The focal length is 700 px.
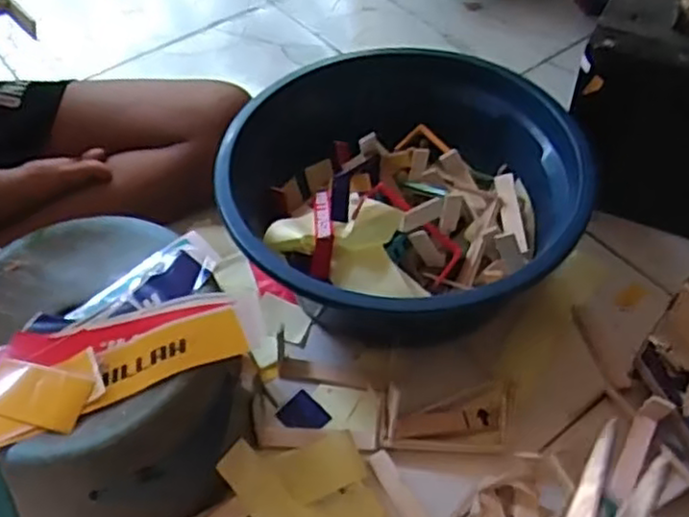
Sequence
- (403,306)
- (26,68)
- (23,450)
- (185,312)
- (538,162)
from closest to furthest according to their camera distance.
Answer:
(23,450)
(185,312)
(403,306)
(538,162)
(26,68)

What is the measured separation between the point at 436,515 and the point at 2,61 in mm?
884

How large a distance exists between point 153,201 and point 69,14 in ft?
1.674

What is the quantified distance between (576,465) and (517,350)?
0.122 meters

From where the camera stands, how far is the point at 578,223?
0.616m

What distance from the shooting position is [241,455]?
60.0 centimetres

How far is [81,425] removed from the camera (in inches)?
19.28

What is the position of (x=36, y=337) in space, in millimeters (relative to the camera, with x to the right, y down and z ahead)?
(-235, 61, 536)

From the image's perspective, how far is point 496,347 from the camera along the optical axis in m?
0.693

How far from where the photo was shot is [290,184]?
0.802 meters

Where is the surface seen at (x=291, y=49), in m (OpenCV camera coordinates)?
(-0.077, -0.303, 1.016)

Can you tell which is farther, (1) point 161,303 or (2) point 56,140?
(2) point 56,140

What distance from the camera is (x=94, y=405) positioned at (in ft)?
1.634

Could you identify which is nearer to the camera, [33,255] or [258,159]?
[33,255]

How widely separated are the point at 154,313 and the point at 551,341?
38.8cm

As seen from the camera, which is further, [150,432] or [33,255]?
[33,255]

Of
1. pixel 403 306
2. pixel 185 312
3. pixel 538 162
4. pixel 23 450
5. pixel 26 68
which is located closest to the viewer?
pixel 23 450

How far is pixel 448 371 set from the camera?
68.2cm

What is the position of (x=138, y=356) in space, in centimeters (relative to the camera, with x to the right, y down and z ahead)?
(-15.3, 7.2, 52.0)

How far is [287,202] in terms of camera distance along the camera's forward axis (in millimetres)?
779

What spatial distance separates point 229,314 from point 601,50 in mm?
432

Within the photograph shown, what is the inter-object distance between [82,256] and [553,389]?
44.6 cm

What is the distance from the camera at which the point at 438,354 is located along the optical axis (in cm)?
69.4
